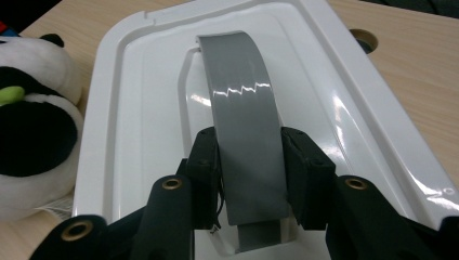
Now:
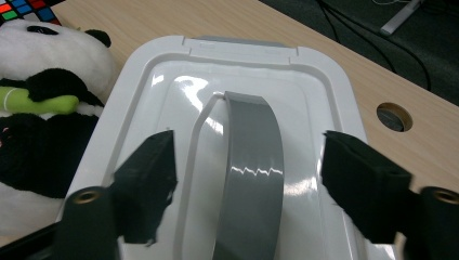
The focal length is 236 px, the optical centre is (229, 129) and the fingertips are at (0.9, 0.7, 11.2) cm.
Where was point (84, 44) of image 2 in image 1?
[33, 46]
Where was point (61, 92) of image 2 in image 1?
[4, 85]
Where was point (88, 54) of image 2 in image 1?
[37, 53]
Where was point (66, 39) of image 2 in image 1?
[14, 44]
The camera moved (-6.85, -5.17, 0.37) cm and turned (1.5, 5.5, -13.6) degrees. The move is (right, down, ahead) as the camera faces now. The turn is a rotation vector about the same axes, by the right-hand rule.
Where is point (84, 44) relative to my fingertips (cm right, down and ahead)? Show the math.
Same point in image 1: (33, 46)
Lens distortion: small
Without the rotation = (33, 46) rotated by (-1.5, -5.5, 13.6) degrees = (22, -3)
Shift in x = 22 - 84 = -62 px
Pixels from centre = 22 - 229 = -207 px
Depth = (focal length · move right - pixels from centre · move ahead) / shift = (236 · (-6.85) - (-207) · 0.37) / (-62) = (-1616.6 - (-76.59)) / (-62) = -1540.01 / (-62) = 24.8 cm
Right of the camera = (x - centre x) · depth / focal length = (84 - 229) · 24.8 / 236 = -15.2 cm
Down from the camera = (y - centre y) · depth / focal length = (44 - 129) · 24.8 / 236 = -8.9 cm
Offset = (right, down, depth) - fingertips = (-15.2, -8.9, 24.8) - (0.9, 0.7, 11.2) = (-16.1, -9.6, 13.6) cm
Between the fingers? no
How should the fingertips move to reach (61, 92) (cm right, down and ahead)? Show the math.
Same point in image 1: (4, 85)
Lens distortion: small
Without the rotation = (4, 85) rotated by (-1.5, -5.5, 13.6) degrees = (-23, 28)
Shift in x = -23 - 61 = -84 px
Pixels from centre = -23 - 229 = -252 px
Depth = (focal length · move right - pixels from centre · move ahead) / shift = (236 · (-6.85) - (-252) · 0.37) / (-84) = (-1616.6 - (-93.24)) / (-84) = -1523.36 / (-84) = 18.1 cm
Right of the camera ≈ -13.0 cm
Down from the camera ≈ -2.9 cm
Offset = (right, down, depth) - fingertips = (-13.0, -2.9, 18.1) - (0.9, 0.7, 11.2) = (-13.9, -3.6, 6.9) cm
Between the fingers? no
